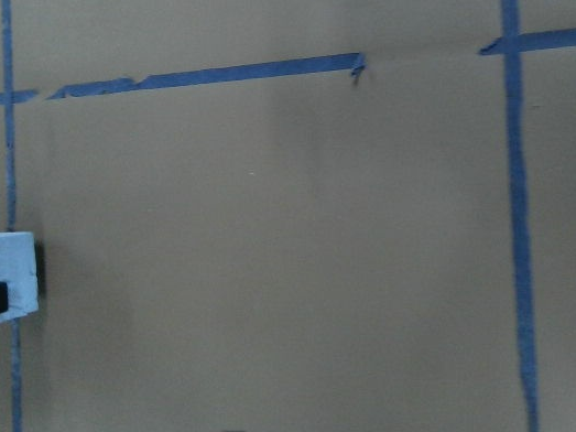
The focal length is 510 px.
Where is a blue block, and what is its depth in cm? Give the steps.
Position in the image: (15, 245)
Endpoints: (18, 233), (18, 316)
Size in the image = 316 - 233 = 83 px
Physical size: about 6.1 cm
Distance = focal length * physical size / size in the image = 510 * 6.1 / 83 = 37.5 cm
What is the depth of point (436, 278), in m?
0.309
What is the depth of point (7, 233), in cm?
37.9
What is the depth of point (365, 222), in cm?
32.4
